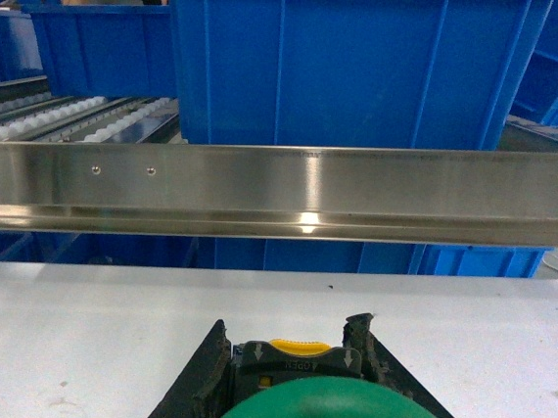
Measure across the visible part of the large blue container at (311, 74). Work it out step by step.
Physical size ≈ 31.0 cm
Edges: (178, 74), (522, 74)
Apparent size = 522 − 178 = 344 px
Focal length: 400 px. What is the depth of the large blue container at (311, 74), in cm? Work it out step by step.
Depth = focal length × physical size ÷ apparent size = 400 × 31.0 ÷ 344 = 36.0 cm
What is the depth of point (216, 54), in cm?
35.2
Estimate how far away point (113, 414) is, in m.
0.344
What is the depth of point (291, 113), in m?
0.376
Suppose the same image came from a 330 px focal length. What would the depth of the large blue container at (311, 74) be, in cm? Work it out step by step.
Depth = focal length × physical size ÷ apparent size = 330 × 31.0 ÷ 344 = 29.7 cm
